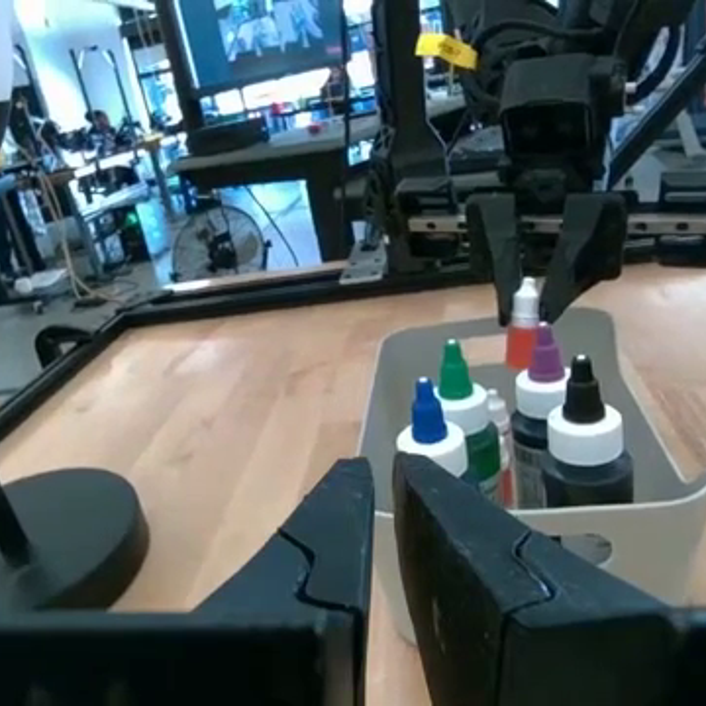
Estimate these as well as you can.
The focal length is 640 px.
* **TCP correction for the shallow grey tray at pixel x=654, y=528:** 11 centimeters to the right; 8 centimeters down
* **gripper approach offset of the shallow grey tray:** 10 centimeters
